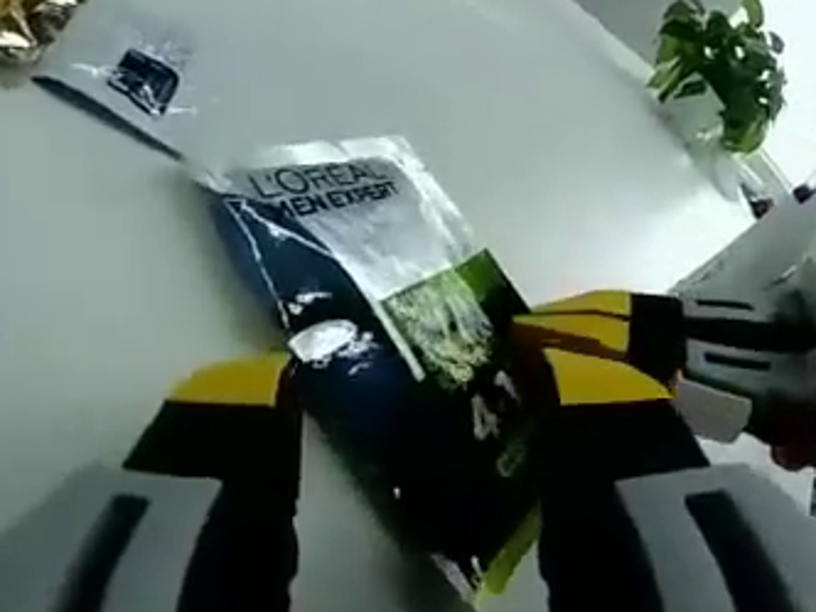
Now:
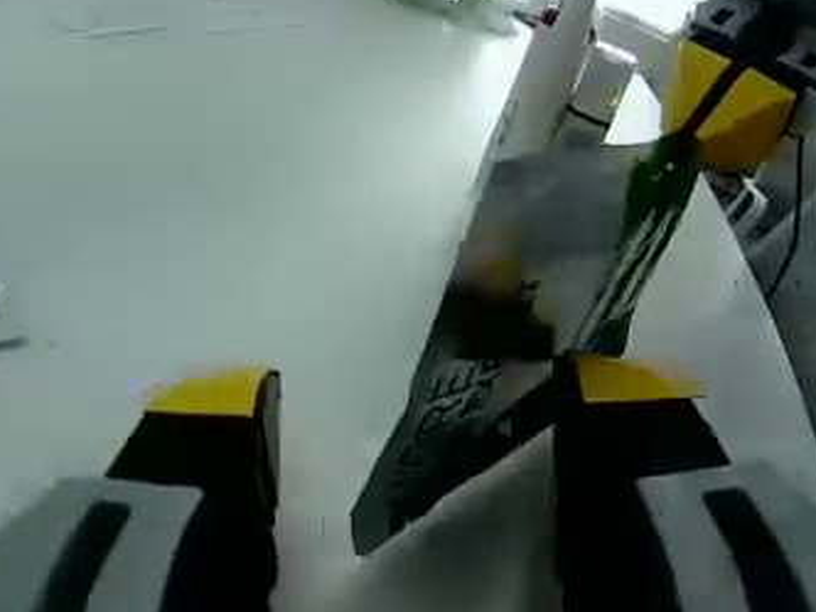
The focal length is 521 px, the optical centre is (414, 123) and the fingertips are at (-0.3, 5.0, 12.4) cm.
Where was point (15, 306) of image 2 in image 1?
[196, 126]
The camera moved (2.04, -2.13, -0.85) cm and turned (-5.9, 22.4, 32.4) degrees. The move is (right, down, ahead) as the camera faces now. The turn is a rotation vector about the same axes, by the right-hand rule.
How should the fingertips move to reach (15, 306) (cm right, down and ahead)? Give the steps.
In image 1: (196, 126)
Lens distortion: too large to triangulate
Depth by eye ≈ 13.0 cm
Right of the camera ≈ -13.5 cm
Down from the camera ≈ 6.2 cm
From the fingertips = (right, down, depth) - fingertips = (-13.5, 6.2, 13.0) - (-0.3, 5.0, 12.4) = (-13.2, 1.2, 0.6) cm
If I closed now, would that point be between the fingertips? no
